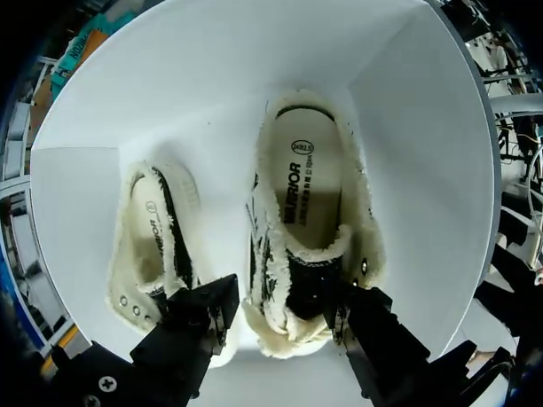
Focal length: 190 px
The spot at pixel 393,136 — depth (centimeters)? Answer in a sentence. The z-distance from the camera to the spot at pixel 393,136 is 11.5 centimeters.
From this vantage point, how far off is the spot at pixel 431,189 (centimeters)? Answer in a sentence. Measured from the camera, the spot at pixel 431,189 is 8.8 centimeters away.
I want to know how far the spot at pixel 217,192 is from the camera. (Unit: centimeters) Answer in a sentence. Seen from the camera, the spot at pixel 217,192 lies at a depth of 18.1 centimeters.
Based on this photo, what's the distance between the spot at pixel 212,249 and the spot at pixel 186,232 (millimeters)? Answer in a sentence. distance from the spot at pixel 212,249 to the spot at pixel 186,232 is roughly 40 millimeters
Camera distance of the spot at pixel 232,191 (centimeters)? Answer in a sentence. The distance between the lens and the spot at pixel 232,191 is 18.0 centimeters.
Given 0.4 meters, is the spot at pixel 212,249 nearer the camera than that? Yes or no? yes
